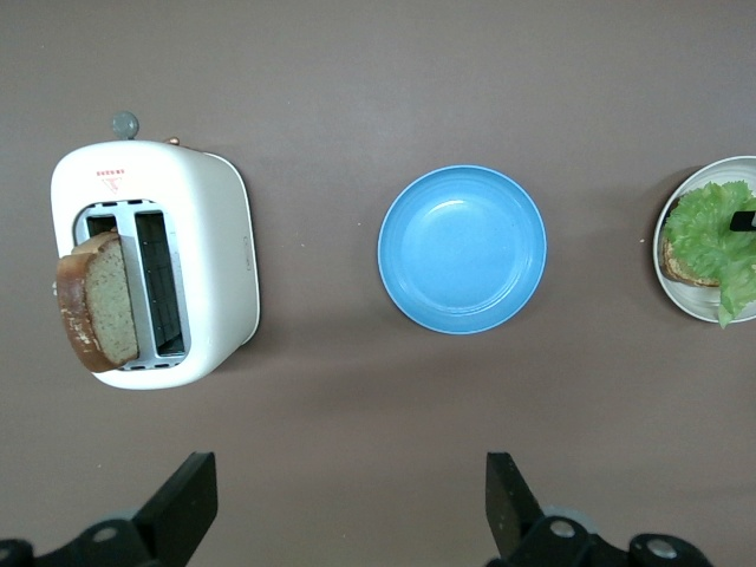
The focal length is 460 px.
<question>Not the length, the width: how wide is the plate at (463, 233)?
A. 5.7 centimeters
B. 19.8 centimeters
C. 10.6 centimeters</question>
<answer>B.</answer>
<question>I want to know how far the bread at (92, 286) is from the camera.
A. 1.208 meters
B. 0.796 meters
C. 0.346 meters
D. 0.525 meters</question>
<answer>C.</answer>
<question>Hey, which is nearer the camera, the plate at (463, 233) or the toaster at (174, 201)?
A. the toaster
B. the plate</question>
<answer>A.</answer>
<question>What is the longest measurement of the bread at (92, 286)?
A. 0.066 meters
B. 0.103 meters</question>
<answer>B.</answer>
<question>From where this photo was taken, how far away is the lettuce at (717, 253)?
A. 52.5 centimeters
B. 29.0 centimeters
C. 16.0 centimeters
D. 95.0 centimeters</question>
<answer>A.</answer>
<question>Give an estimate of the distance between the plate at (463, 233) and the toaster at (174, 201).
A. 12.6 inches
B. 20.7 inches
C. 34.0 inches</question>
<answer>A.</answer>
